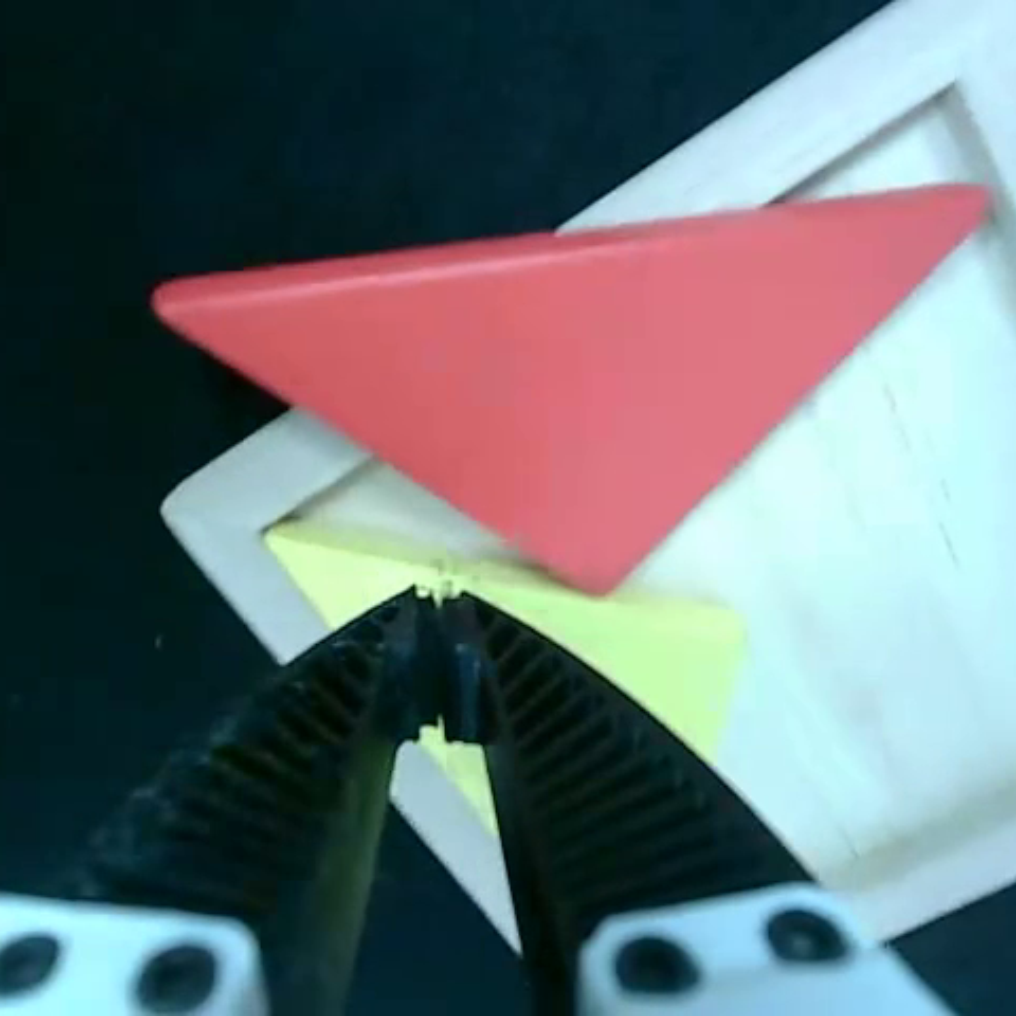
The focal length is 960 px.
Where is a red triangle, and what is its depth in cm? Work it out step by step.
Pixel: (557, 371)
Endpoints: (569, 233), (611, 586)
Apparent span = sqrt((611 - 569)^2 + (586 - 233)^2) = 355 px
True span: about 4.7 cm
Depth = focal length * true span / apparent span = 960 * 4.7 / 355 = 12.7 cm
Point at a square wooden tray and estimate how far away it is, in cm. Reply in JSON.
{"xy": [938, 509], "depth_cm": 13.8}
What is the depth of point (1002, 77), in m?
0.11
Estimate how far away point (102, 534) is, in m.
0.14
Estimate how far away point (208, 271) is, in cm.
12.5
